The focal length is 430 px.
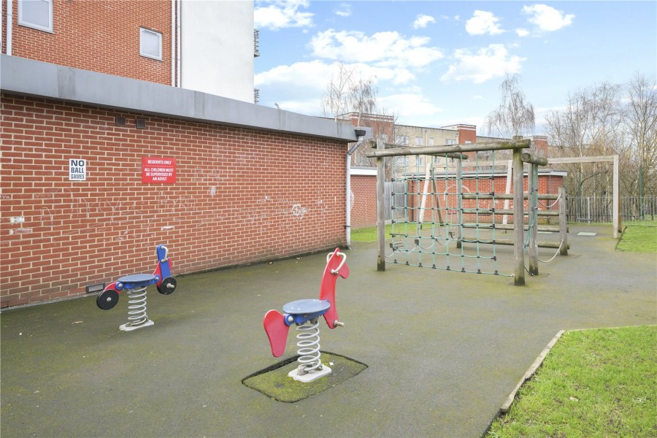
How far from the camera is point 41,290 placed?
240 inches

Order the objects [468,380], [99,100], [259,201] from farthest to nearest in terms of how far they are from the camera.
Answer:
[259,201] > [99,100] > [468,380]

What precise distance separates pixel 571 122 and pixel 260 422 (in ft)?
97.6

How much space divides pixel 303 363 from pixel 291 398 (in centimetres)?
41

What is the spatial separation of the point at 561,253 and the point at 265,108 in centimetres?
770

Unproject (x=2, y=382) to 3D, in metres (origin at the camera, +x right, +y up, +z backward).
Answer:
(-2.69, -1.35, -3.58)

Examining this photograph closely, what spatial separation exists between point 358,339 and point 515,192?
164 inches

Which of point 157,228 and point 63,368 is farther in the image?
point 157,228

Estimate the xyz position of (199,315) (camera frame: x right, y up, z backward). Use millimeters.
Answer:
(-1642, -1233, -5531)

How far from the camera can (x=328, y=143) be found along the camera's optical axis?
11.1 meters

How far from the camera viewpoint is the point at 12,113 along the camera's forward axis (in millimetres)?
5777

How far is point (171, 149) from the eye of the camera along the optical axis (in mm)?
7684

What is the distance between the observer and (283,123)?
9391 millimetres

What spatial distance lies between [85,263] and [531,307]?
21.3ft

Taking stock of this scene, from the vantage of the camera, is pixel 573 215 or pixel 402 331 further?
pixel 573 215

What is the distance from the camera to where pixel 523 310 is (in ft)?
18.6

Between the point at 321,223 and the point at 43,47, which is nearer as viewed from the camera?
the point at 321,223

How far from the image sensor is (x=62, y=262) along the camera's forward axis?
6.31m

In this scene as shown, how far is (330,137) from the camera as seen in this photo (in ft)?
35.6

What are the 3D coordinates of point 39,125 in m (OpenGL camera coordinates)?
(-4.01, 1.30, -6.01)

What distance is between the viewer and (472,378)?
3.59m

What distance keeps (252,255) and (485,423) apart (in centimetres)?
691

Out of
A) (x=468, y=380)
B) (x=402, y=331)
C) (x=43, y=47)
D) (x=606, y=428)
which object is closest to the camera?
(x=606, y=428)
